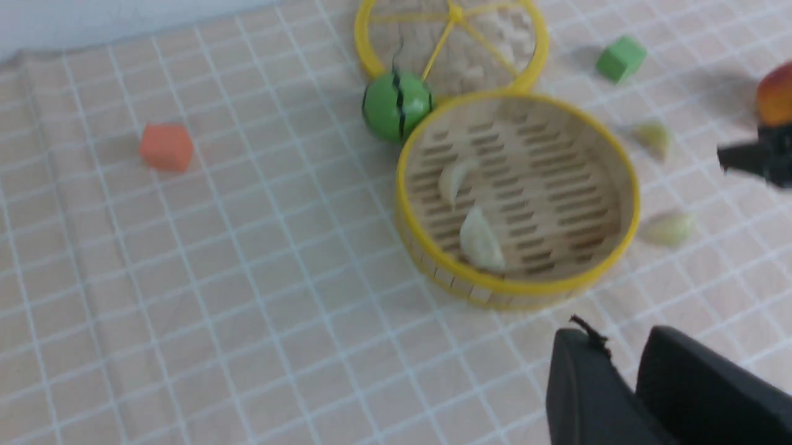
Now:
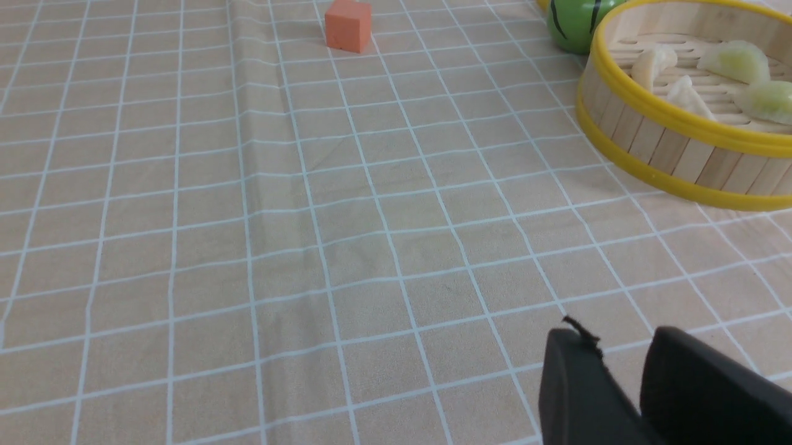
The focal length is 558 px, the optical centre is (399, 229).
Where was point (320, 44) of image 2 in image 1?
[143, 166]
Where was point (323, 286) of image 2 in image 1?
out of view
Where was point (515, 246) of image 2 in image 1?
[344, 389]
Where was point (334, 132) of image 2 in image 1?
[176, 286]
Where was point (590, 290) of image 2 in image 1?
[403, 423]
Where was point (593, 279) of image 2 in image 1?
[405, 411]
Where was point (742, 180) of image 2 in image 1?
[518, 299]
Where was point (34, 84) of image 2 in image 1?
out of view
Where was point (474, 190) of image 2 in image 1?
[308, 332]
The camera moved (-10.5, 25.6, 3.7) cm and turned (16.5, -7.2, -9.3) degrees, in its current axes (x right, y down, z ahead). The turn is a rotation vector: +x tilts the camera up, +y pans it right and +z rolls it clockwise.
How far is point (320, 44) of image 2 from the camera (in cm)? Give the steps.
In image 1: (143, 166)
Lens distortion: small
With the camera's turn undone = (143, 166) rotated by (-16.5, 7.2, 9.3) degrees = (224, 293)
Parallax in y = 293 - 44 = 249 px
Pixels from centre = 293 - 229 = 64 px
Depth = (focal length · move down - pixels from centre · move ahead) / parallax = (558 · 25.6 - 64 · 3.7) / 249 = (14284.8 - 236.8) / 249 = 14048 / 249 = 56.4 cm
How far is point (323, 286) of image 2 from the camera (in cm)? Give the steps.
In image 1: out of view, so can't triangulate
Depth by eye ≈ 36.5 cm
